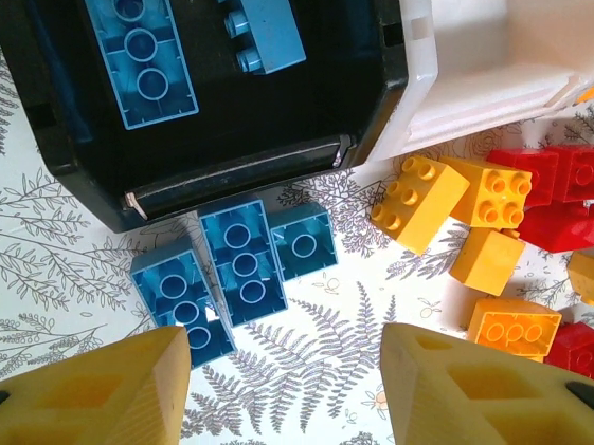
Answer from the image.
If I crop the image to keep only what lies right of the gripper, will the orange plastic brick located at (493, 199) still be in the crop?
=> Yes.
Suppose a robot must pull the white bin located at (520, 26), not push it, so it lines up with the image centre. Which side of the white bin located at (520, 26) should the gripper hold, right or left?
=> Left.
Gripper's trailing side when heading for the orange plastic brick located at (493, 199), camera view: left or right?
=> Left.
